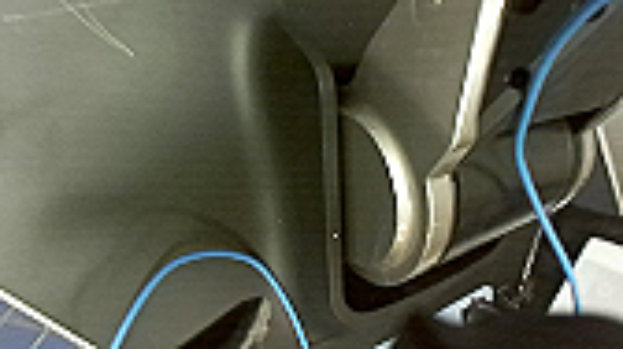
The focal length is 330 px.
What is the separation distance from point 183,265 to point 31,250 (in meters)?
0.074

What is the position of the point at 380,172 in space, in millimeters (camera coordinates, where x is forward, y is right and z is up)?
(178, 39, 6)

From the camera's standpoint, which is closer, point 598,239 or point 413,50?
point 413,50

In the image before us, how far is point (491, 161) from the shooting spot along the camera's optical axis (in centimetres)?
18.1

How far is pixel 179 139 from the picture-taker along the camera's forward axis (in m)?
0.195

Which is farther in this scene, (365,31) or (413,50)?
(365,31)

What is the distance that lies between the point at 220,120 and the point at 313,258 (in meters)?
0.107

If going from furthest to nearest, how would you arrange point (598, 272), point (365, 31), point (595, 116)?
1. point (598, 272)
2. point (365, 31)
3. point (595, 116)

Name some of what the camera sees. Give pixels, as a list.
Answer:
- blue cable (524, 139)

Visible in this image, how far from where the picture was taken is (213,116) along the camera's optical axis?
20.2cm

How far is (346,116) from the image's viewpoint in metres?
0.192

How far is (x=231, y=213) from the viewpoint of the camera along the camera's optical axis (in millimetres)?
214

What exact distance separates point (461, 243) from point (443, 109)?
0.260ft

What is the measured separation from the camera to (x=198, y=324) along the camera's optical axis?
0.209 metres

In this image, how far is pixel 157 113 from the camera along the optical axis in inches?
7.40

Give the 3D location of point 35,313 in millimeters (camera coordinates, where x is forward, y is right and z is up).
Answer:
(163, -134, -64)

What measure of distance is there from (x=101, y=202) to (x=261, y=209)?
3.59 inches

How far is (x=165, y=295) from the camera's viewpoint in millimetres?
197
